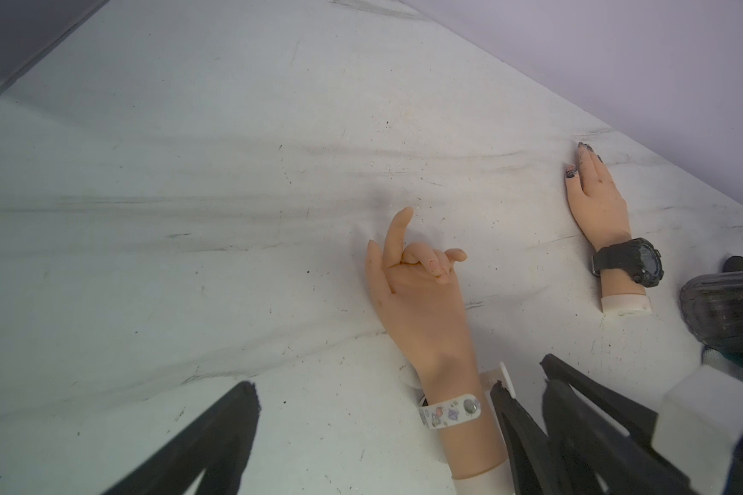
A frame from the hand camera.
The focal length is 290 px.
- From the camera's view, to reach the black watch at (x=629, y=261), which way must the white patterned watch at (x=450, y=410) travel horizontally?
= right
- Would carrying the white patterned watch at (x=450, y=410) to the black watch at (x=629, y=261) move it farther from the camera or closer to the camera?
= farther
- Which way does the black watch at (x=629, y=261) have to go in the picture to reach the white patterned watch at (x=450, y=410)? Up or down?
= down
